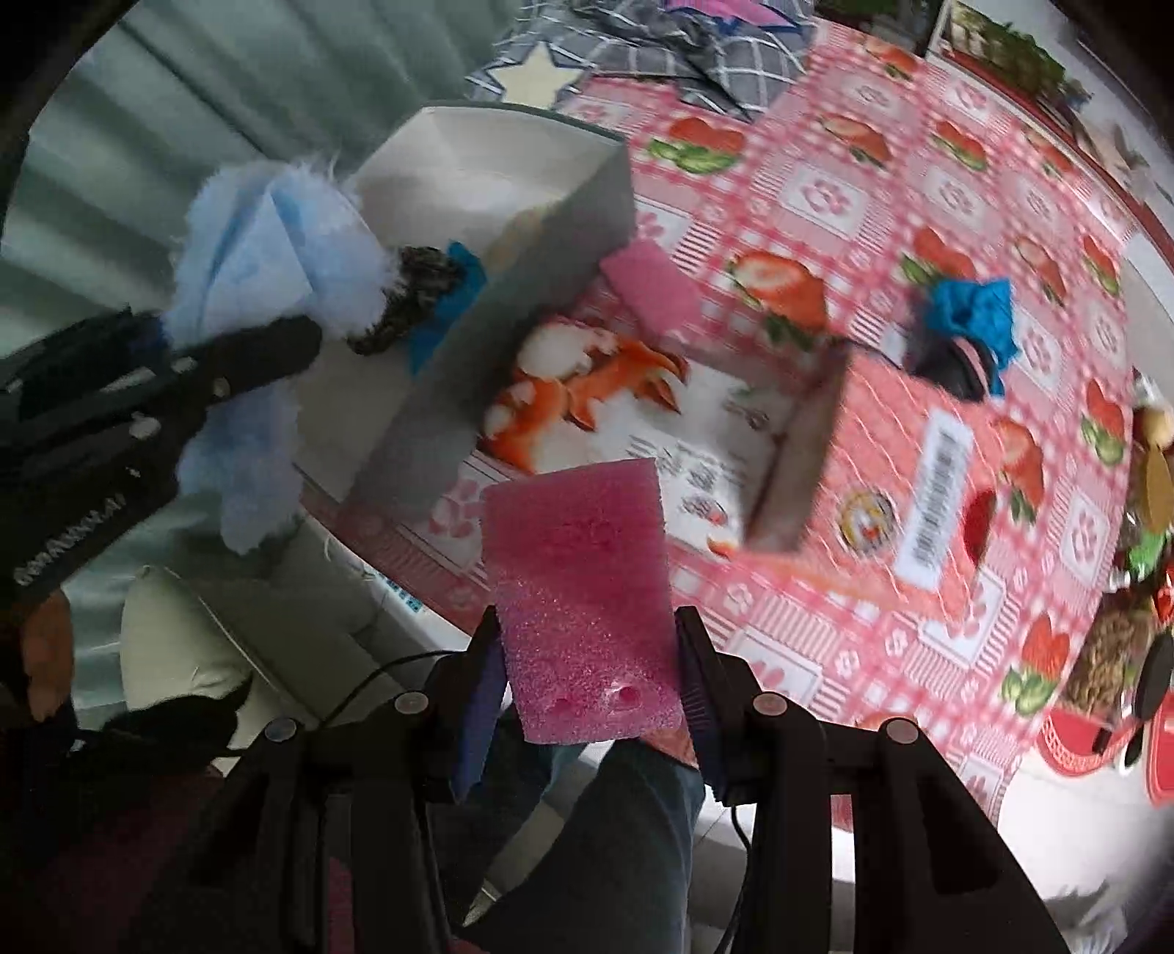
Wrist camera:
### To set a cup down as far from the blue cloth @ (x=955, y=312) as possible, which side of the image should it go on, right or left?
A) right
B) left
B

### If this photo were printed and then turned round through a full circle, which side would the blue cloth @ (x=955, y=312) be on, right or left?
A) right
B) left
A

